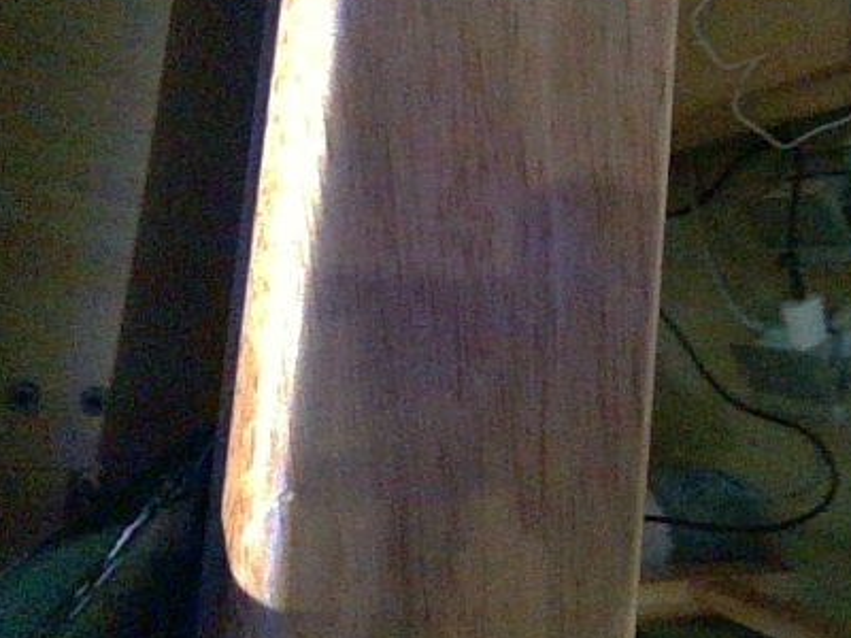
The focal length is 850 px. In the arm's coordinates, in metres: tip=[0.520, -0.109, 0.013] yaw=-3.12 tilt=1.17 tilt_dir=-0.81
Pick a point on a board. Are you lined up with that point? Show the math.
Board: at (466, 254)
Going straight down, the gripper lands: right of the picture
Error right in the picture ≈ 0.014 m, after correcting for the viewing angle (in raw pixels, the point is left of the landing spot)
Error up in the picture ≈ 0.019 m
Picture right, in the arm's axes = (cos(yaw), sin(yaw)) = (cos(-3.12), sin(-3.12)) = (-1.000, -0.022)
Picture up, in the arm's axes = (-sin(yaw), cos(yaw)) = (0.022, -1.000)
Move = error right × picture right + error up × picture up = 0.014 × (-1.000, -0.022) + 0.019 × (0.022, -1.000) = (-0.014, -0.019) m
Goal = tip + move = (0.520, -0.109) + (-0.014, -0.019) = (0.506, -0.128) m
Distance to move = √((-0.014)² + (-0.019)²) = 0.024 m
Lined up (within 0.02 m)? 0.024 ≥ 0.02, so no
